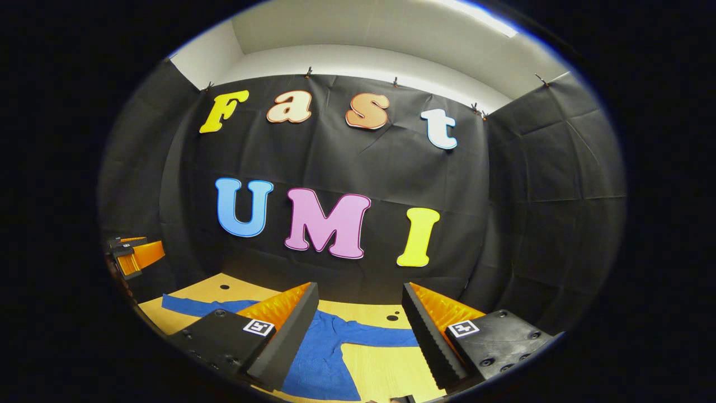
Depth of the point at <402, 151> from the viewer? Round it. 78 centimeters.
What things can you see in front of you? I can see a garment on a wooden table, colourful letters on a dark cloth backdrop, clips, and gripper fingers.
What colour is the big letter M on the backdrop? Pinkish purple
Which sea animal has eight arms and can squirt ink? An octopus
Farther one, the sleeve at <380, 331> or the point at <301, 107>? The point at <301, 107>.
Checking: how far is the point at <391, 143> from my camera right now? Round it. 78 centimeters.
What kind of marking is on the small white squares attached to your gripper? Black-and-white square marker pattern
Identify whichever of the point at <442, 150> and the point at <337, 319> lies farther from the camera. The point at <442, 150>.
